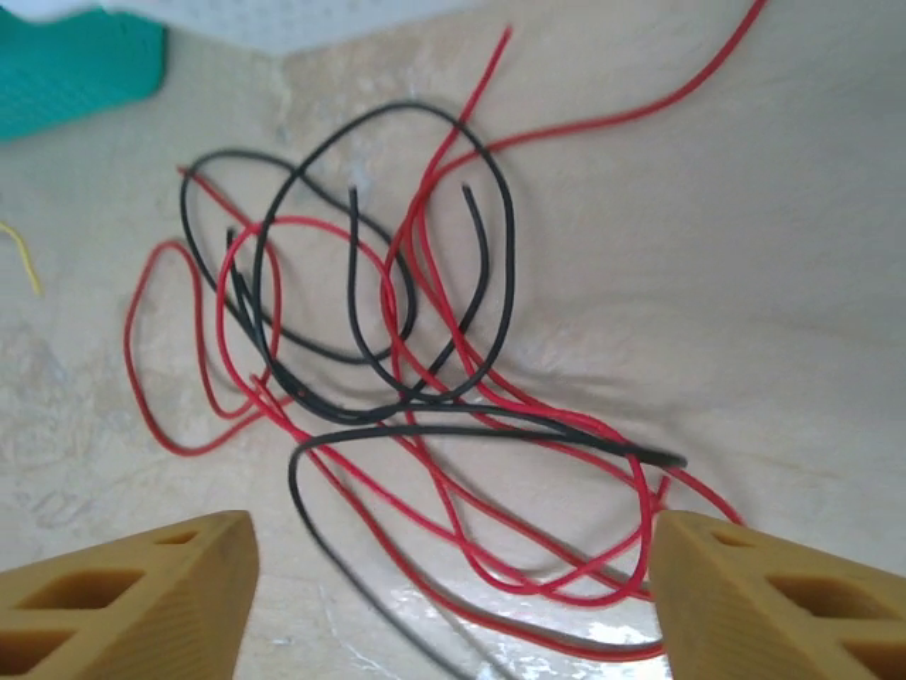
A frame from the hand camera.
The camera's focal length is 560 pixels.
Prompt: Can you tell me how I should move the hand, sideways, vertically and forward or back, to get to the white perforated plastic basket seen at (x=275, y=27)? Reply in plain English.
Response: Go 7.6 cm to the left, 8.4 cm up and 19.5 cm forward.

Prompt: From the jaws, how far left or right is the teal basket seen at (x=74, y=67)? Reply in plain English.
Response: 17.8 cm to the left or so.

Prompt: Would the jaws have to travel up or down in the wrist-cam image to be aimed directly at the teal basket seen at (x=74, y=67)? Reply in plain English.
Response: The gripper should go up.

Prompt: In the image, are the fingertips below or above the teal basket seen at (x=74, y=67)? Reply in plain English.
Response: In the image, the fingertips are below the teal basket seen at (x=74, y=67).

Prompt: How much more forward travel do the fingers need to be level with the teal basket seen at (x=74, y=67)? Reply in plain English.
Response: I'd say 21.6 cm.

